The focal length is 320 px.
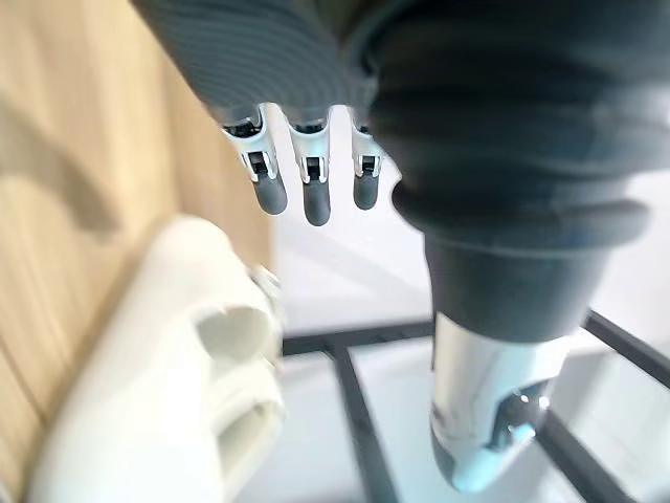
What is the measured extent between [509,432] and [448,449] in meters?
0.02

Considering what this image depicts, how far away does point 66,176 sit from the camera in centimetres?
10.9

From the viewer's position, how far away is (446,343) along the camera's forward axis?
0.234 feet

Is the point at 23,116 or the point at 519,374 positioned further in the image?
the point at 23,116

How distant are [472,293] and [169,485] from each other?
0.12 meters

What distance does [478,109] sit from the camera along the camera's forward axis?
0.04 m

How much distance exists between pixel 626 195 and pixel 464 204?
0.02 metres

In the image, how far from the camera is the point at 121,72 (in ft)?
0.47

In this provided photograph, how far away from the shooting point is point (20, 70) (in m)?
0.09

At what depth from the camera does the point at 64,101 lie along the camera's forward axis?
0.11m

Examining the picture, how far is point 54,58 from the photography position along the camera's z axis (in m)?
0.10

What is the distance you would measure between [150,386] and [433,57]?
0.13 meters

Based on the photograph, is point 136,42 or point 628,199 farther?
point 136,42

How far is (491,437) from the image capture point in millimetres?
78

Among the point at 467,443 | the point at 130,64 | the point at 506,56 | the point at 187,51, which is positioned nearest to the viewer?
the point at 506,56

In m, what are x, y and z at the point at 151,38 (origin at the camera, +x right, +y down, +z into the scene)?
(-0.106, -0.122, 0.172)

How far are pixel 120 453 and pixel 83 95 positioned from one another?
12.5 centimetres

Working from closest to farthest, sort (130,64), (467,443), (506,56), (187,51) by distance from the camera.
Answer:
1. (506,56)
2. (187,51)
3. (467,443)
4. (130,64)

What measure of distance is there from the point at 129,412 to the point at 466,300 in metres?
0.11

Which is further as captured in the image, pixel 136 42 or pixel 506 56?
pixel 136 42

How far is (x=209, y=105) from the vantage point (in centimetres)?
7.8

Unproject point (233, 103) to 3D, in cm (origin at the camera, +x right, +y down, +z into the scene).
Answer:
(-2.5, -3.6, 7.3)

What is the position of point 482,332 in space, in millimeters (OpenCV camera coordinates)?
(28, 14, 63)
